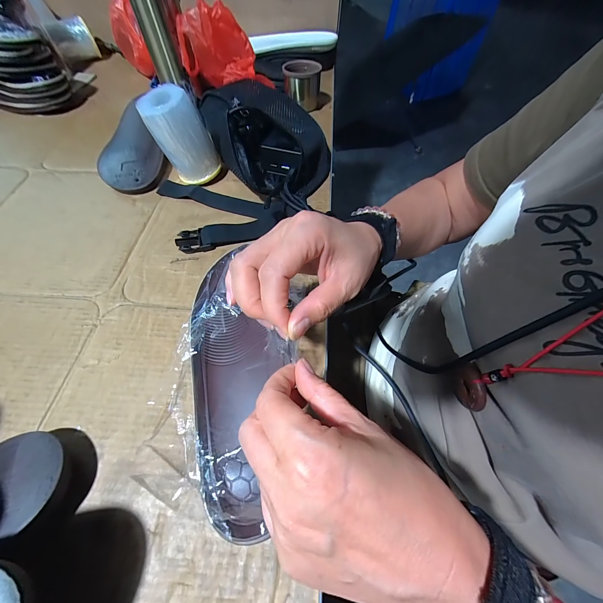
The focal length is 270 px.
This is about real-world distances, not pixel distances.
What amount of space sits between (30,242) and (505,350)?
547mm

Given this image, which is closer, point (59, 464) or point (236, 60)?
point (59, 464)

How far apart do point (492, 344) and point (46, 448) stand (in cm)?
35.0

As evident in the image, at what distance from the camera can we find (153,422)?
0.25 metres

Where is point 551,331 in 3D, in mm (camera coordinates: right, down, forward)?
(155, 19, 167)

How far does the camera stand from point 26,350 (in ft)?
0.92

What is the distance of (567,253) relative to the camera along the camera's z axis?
0.16 meters

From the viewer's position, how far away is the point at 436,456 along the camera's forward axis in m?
0.26

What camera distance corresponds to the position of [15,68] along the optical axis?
18.40 inches

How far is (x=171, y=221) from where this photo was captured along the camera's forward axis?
37.6cm

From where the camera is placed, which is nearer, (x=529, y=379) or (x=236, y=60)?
(x=529, y=379)

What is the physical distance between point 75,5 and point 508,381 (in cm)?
113.0

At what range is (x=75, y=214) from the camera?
0.39 meters

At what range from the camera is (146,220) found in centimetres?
37.7

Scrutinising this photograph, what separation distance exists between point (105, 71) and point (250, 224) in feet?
2.06

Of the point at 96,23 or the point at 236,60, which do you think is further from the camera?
the point at 96,23

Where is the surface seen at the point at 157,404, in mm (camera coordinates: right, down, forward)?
(-136, 97, 254)

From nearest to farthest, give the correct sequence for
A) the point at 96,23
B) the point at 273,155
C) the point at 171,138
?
1. the point at 171,138
2. the point at 273,155
3. the point at 96,23

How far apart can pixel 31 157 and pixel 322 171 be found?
0.49 meters

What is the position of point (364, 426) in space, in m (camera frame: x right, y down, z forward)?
(0.034, 0.069, 0.147)

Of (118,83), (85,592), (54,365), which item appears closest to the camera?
(85,592)

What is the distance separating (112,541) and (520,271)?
0.35m

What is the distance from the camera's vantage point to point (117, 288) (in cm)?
32.0
